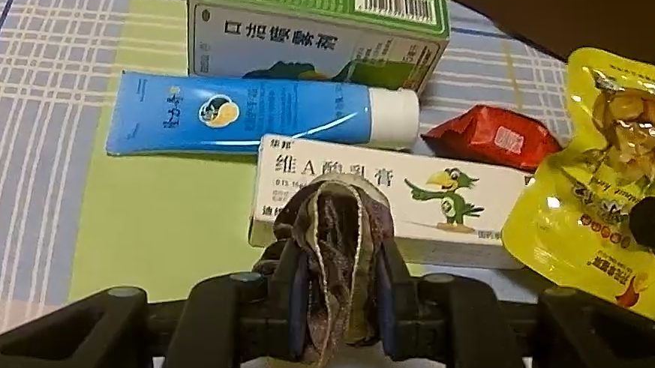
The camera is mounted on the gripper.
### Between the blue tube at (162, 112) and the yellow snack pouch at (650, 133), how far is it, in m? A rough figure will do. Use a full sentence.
A straight line from the yellow snack pouch at (650, 133) to the blue tube at (162, 112) would be 0.21 m long.

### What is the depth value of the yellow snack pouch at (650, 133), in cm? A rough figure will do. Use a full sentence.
The yellow snack pouch at (650, 133) sits 19 cm from the camera.

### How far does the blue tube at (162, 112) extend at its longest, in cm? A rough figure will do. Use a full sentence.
At full length, the blue tube at (162, 112) measures close to 12 cm.

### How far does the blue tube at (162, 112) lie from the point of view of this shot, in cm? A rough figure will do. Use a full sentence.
In this image, the depth of the blue tube at (162, 112) is roughly 25 cm.

